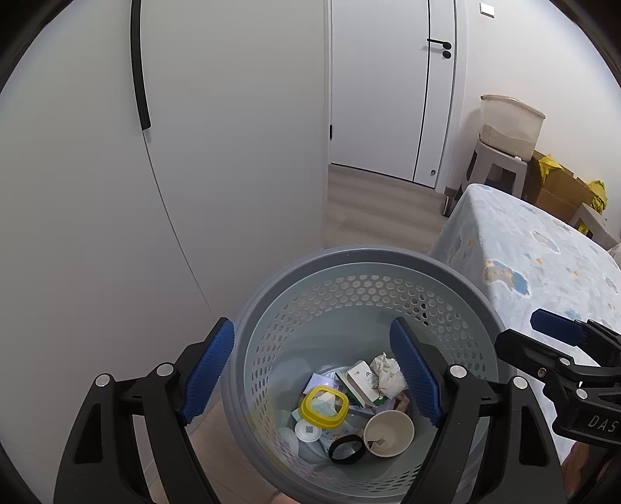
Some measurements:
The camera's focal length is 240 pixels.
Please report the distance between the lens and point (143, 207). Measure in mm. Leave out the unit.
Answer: 250
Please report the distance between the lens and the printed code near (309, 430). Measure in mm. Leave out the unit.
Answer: 295
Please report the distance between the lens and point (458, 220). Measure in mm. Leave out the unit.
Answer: 459
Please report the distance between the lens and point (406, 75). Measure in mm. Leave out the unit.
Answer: 998
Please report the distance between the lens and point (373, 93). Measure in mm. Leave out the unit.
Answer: 1176
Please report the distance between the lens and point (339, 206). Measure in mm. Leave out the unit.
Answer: 1234
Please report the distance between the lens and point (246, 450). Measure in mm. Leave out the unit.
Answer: 119
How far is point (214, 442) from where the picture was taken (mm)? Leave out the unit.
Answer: 465
